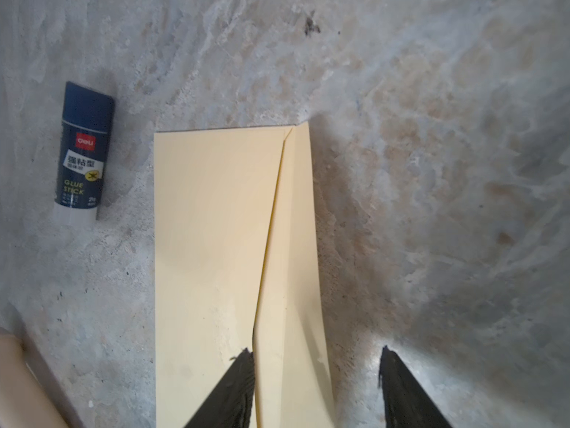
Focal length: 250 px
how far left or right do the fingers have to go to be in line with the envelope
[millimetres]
44 millimetres to the left
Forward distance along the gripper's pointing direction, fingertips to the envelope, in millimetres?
roughly 56 millimetres
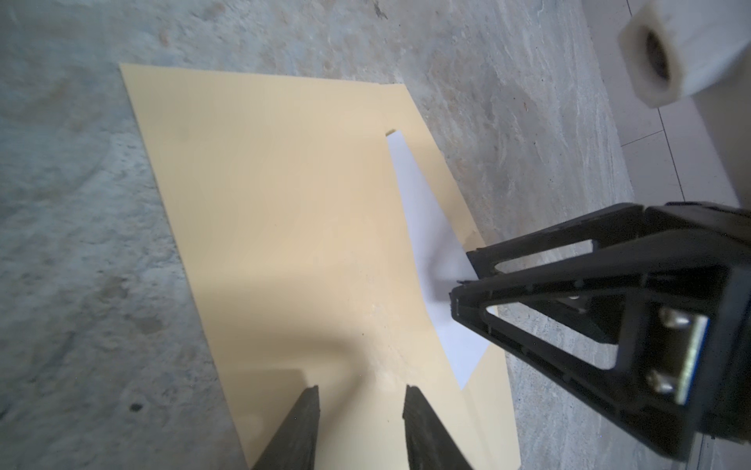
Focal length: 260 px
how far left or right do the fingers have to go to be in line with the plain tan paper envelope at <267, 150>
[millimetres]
37 millimetres to the left
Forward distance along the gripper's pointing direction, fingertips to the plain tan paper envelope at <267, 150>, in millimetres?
roughly 50 millimetres
